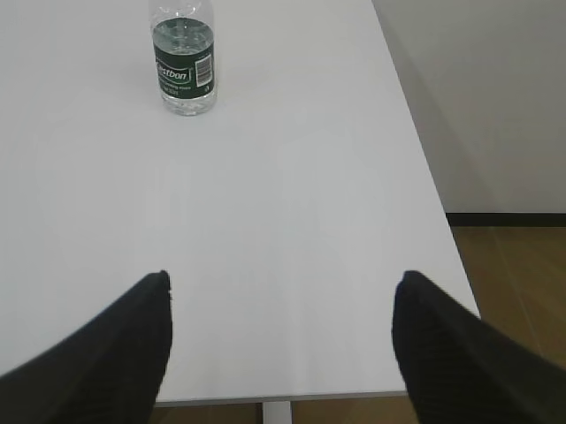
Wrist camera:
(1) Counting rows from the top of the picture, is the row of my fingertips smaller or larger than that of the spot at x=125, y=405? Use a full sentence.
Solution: The row number is smaller for the fingertips.
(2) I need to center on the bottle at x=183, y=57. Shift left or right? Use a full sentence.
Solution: The bottle at x=183, y=57 lies to the gripper's left.
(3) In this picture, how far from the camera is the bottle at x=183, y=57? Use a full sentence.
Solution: Relative to the camera, the bottle at x=183, y=57 sits at a depth of 15.5 in.
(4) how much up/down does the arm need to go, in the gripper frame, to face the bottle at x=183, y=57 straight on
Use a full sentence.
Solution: Measured in the wrist cam image, the bottle at x=183, y=57's vertical distance from the end effector's aim line is 0.9 in up.
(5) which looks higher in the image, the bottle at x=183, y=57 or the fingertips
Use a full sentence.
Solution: In the image, the bottle at x=183, y=57 appears higher than the fingertips.
